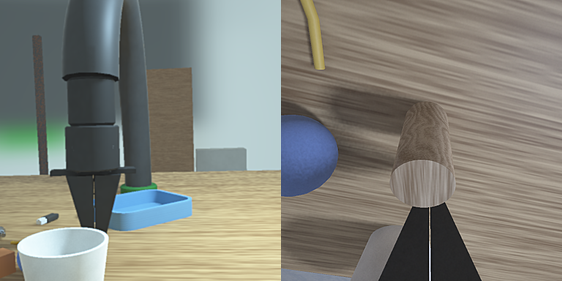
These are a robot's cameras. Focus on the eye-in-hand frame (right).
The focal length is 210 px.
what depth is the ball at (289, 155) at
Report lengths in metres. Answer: About 0.093 metres
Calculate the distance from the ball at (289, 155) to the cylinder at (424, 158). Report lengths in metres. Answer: About 0.063 metres
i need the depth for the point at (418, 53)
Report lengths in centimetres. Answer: About 10.2 centimetres
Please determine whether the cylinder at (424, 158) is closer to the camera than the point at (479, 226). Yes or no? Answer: Yes
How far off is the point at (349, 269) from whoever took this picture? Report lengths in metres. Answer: About 0.224 metres
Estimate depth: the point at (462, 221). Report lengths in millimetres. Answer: About 171 millimetres
